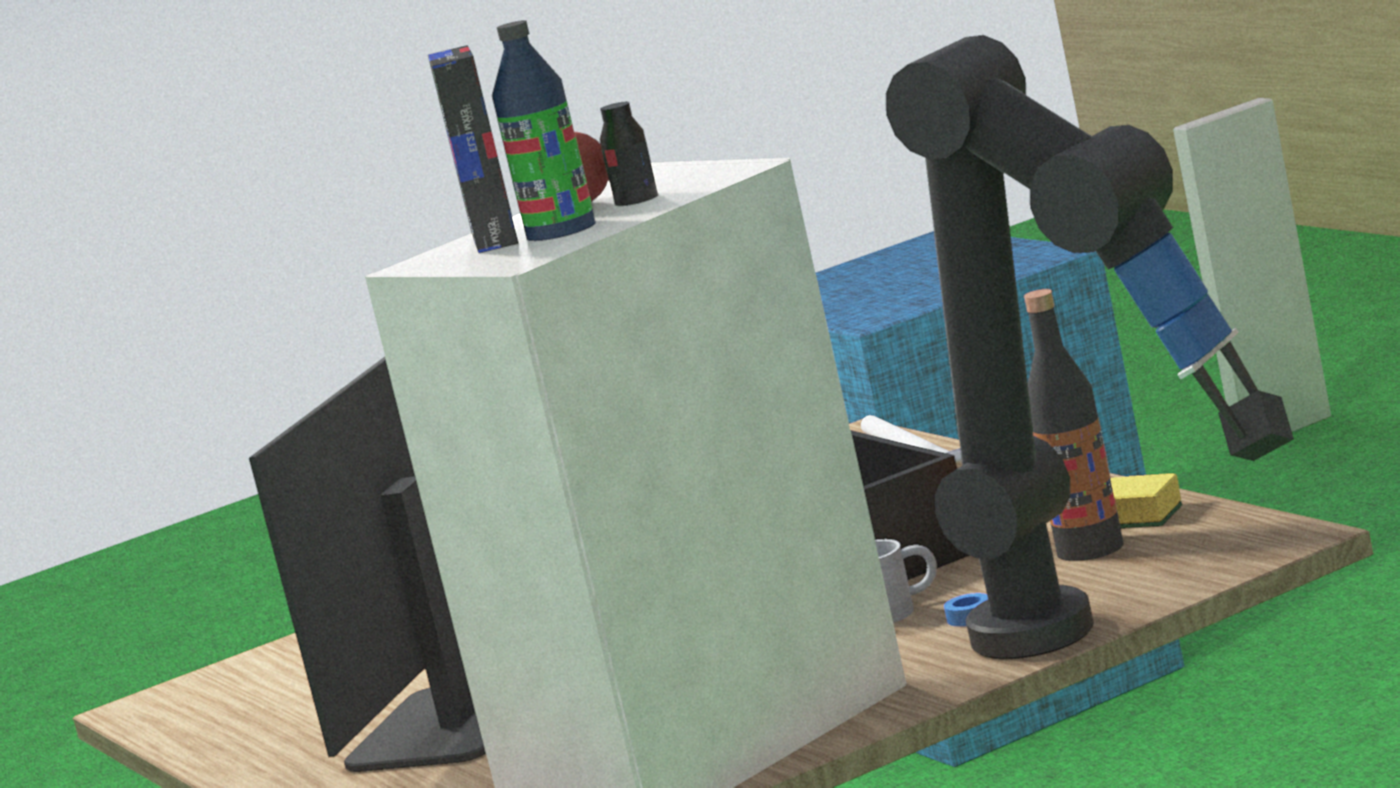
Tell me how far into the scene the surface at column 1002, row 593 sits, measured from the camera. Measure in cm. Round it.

roughly 361 cm

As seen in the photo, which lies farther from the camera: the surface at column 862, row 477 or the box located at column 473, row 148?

the surface at column 862, row 477

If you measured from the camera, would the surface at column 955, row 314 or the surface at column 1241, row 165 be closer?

the surface at column 955, row 314

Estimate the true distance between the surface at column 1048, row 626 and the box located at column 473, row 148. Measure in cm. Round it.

roughly 79 cm

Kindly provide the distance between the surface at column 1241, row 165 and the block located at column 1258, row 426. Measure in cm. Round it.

roughly 372 cm

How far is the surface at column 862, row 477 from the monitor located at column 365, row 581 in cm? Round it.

roughly 73 cm

